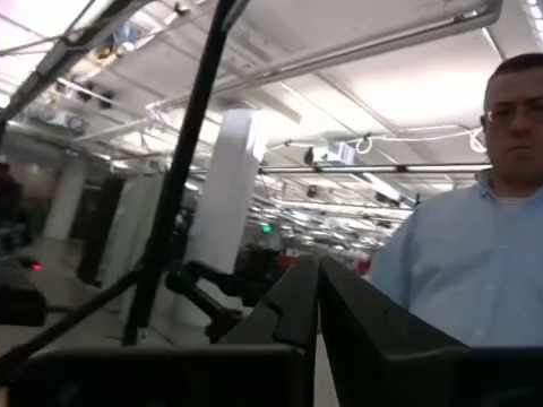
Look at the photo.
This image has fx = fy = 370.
Check whether the distance from the camera to the surface at [129, 124] exceeds 10 m. Write 1 for yes and 0 for no.
0
Who's closer to the camera, the surface at [384, 94] or the surface at [80, 149]?
The surface at [384, 94] is in front.
What is the depth value of the surface at [216, 245]? Round it.
3.9 m.
How far away from the viewer does the surface at [344, 111] sit? Round it.
Close to 4.2 m.
Order the surface at [498, 154] and the surface at [397, 262] by distance to the camera: which is closest?
That's the surface at [498, 154].
